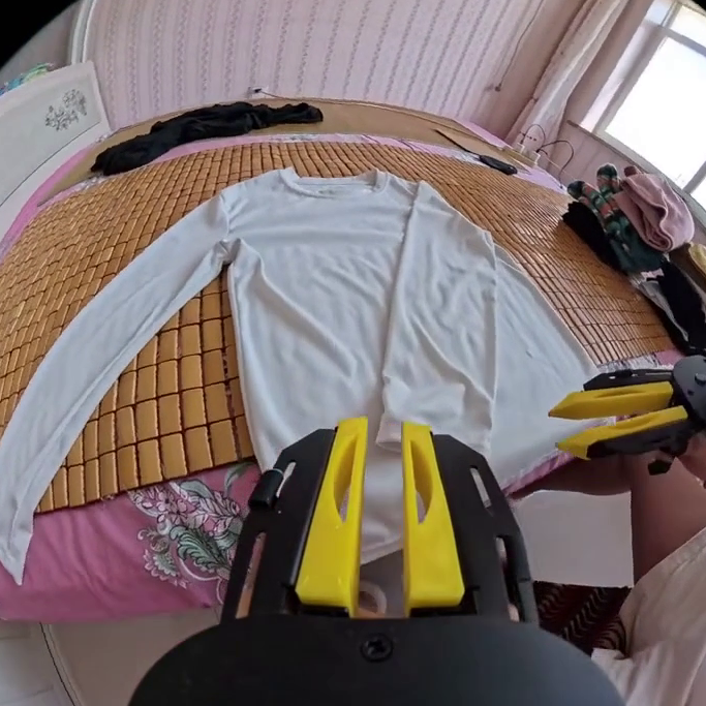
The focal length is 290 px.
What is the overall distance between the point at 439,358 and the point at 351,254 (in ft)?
0.77

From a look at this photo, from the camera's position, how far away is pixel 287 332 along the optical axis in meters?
0.37

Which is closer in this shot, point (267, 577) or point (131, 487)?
point (267, 577)

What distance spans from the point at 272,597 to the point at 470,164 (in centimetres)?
141.8

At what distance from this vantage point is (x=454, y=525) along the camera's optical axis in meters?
0.07

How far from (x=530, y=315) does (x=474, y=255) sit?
16.6 centimetres

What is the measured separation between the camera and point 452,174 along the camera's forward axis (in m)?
0.91

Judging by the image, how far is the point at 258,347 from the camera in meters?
0.36

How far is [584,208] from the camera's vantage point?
825 mm

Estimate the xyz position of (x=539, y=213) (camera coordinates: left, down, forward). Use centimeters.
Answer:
(-64.9, -54.9, 88.5)

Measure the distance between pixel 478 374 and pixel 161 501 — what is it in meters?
0.41

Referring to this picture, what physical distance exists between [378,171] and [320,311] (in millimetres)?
552

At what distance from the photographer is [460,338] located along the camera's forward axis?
15.78 inches

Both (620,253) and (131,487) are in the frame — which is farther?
(620,253)

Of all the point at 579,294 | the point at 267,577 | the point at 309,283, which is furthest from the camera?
the point at 579,294

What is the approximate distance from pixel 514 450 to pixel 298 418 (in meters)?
0.27

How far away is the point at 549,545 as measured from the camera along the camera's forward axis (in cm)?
77.3

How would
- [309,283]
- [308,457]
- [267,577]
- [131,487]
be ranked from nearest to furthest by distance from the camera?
[267,577] → [308,457] → [131,487] → [309,283]

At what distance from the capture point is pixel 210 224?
19.66 inches

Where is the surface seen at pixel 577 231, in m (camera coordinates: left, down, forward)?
(-0.826, -0.522, 0.877)

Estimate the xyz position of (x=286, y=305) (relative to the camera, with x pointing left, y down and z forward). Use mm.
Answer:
(89, -66, 394)

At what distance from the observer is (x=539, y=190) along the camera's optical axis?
3.657 ft
